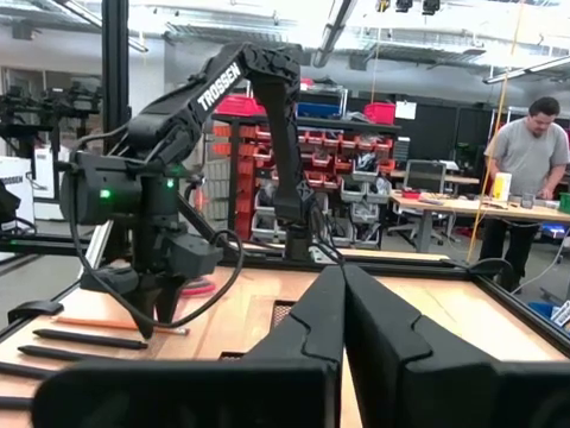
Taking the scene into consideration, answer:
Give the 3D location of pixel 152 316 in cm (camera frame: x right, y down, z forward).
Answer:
(-16.3, 12.7, 47.8)

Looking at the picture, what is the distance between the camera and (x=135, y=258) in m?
0.47

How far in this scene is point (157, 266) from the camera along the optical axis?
0.47 meters

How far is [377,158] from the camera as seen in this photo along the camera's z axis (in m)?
2.56

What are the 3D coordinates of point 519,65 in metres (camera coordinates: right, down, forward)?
(3.014, -1.900, 4.760)

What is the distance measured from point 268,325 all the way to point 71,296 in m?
0.30

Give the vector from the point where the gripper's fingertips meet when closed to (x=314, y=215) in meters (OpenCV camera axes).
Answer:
(0.043, -0.016, 0.647)

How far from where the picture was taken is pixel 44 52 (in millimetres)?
4813

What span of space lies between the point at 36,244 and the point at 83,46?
497.4cm

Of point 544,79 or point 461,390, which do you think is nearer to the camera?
point 461,390

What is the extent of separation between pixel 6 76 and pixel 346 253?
5621 mm

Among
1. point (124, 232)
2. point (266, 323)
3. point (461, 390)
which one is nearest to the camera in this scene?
point (461, 390)

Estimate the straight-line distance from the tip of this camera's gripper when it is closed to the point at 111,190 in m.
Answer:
0.37

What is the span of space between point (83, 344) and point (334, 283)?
477 mm

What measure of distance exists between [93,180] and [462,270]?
2.286 feet

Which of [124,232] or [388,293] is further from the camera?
[124,232]

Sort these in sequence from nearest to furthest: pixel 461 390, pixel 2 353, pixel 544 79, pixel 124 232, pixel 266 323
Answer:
pixel 461 390, pixel 2 353, pixel 266 323, pixel 124 232, pixel 544 79

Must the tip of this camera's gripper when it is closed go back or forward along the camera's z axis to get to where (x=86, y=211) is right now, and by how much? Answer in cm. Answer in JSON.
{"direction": "forward", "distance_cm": 28.9}

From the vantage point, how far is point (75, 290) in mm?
612

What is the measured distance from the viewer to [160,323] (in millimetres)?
472

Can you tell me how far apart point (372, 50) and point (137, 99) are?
3.06 m

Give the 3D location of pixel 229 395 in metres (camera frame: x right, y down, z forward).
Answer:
(-0.005, 0.016, 0.035)

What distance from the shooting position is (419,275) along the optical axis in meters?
0.77

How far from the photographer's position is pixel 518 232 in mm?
2566

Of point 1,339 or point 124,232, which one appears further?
point 124,232

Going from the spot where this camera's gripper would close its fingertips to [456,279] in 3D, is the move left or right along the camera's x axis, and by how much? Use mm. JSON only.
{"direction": "right", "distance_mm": 338}

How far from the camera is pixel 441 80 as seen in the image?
4.85m
